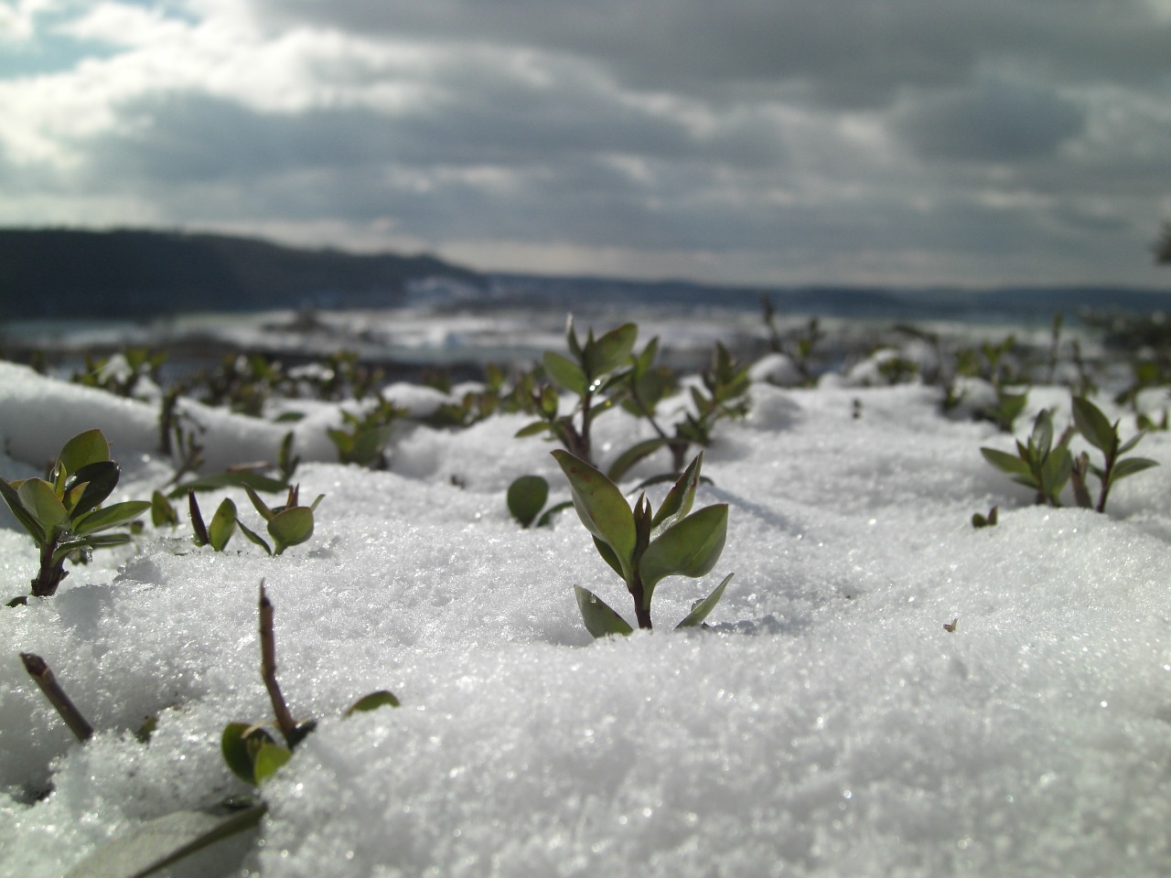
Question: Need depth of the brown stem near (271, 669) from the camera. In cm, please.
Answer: 18.9 cm

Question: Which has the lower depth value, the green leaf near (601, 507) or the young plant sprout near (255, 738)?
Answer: the young plant sprout

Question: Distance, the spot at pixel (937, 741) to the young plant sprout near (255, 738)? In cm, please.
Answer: 13.8 cm

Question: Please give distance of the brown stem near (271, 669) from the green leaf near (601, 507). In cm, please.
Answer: 8.2 cm

